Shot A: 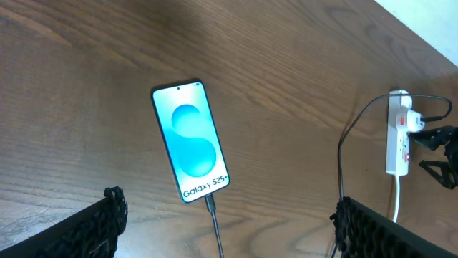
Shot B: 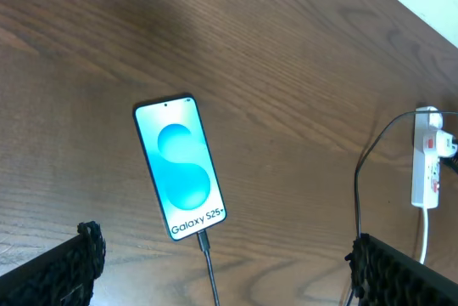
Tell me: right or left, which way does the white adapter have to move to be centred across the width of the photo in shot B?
left
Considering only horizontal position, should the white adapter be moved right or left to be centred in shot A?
left
